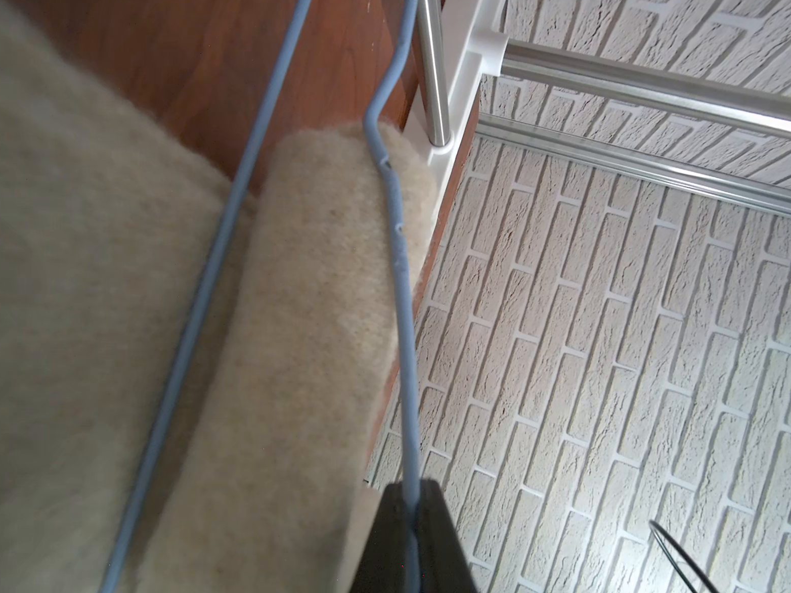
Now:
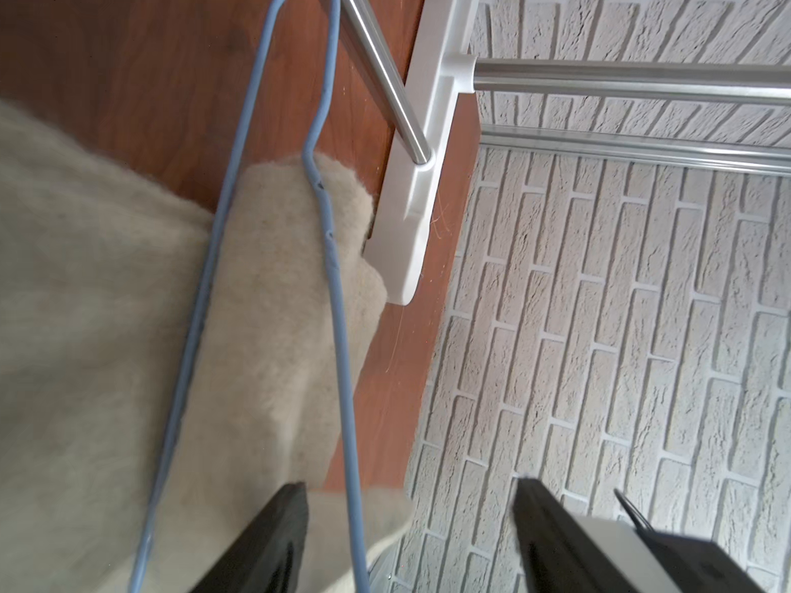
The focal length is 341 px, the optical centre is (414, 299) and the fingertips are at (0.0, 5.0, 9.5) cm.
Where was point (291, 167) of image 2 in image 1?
[357, 140]
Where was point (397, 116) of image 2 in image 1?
[429, 89]
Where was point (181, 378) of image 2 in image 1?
[172, 386]
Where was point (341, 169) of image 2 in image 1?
[413, 152]
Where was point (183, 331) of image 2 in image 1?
[179, 326]
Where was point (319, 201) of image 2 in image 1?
[386, 184]
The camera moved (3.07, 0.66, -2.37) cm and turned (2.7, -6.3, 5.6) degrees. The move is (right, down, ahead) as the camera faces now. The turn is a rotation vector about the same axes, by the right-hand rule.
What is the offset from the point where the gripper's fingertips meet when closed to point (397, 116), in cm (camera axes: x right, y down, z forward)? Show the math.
In image 1: (429, 89)
Lens distortion: small
With the camera's turn undone = (429, 89) rotated by (-2.7, 6.3, -5.6) degrees = (446, 107)
Shift in x = 446 − 397 = 49 px
Pixels from centre = 446 − 414 = 32 px
Depth = (focal length × move right − pixels from centre × move ahead) ÷ shift = (341 × 3.07 − 32 × (-2.37)) ÷ 49 = (1046.87 − (-75.84)) ÷ 49 = 1122.71 ÷ 49 = 22.9 cm
Right of the camera ≈ -1.2 cm
Down from the camera ≈ -11.5 cm
From the fingertips = (right, down, depth) − fingertips = (-1.2, -11.5, 22.9) − (0.0, 5.0, 9.5) = (-1.2, -16.5, 13.4) cm
Between the fingers? no
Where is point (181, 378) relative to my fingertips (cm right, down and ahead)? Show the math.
In image 1: (172, 386)
Lens distortion: small
With the camera's turn undone = (172, 386) rotated by (-2.7, 6.3, -5.6) degrees = (231, 417)
Shift in x = 231 − 181 = 50 px
Pixels from centre = 231 − 414 = -183 px
Depth = (focal length × move right − pixels from centre × move ahead) ÷ shift = (341 × 3.07 − (-183) × (-2.37)) ÷ 50 = (1046.87 − 433.71) ÷ 50 = 613.16 ÷ 50 = 12.3 cm
Right of the camera = (x − centre x) × depth ÷ focal length = (181 − 414) × 12.3 ÷ 341 = -8.4 cm
Down from the camera = (y − centre y) × depth ÷ focal length = (378 − 299) × 12.3 ÷ 341 = 2.8 cm
From the fingertips = (right, down, depth) − fingertips = (-8.4, 2.8, 12.3) − (0.0, 5.0, 9.5) = (-8.4, -2.2, 2.8) cm
Between the fingers? no
